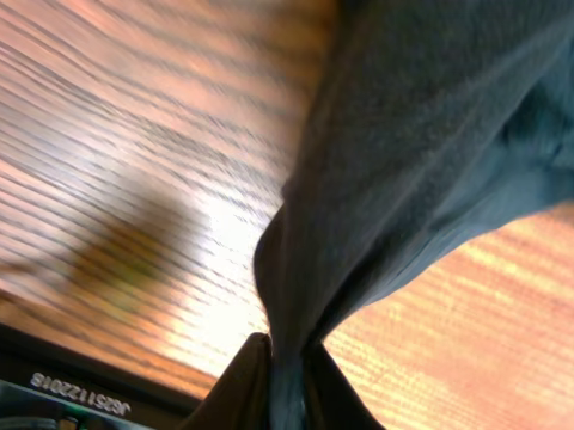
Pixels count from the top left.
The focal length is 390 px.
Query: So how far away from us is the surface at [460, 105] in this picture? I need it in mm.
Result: about 145 mm
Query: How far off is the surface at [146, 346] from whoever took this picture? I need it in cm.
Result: about 19.7 cm
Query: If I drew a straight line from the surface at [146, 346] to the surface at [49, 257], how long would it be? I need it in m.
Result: about 0.066 m
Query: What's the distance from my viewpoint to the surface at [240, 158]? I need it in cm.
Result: about 15.0 cm
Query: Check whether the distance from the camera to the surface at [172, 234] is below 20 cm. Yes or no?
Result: yes
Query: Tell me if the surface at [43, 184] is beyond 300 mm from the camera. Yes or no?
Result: no
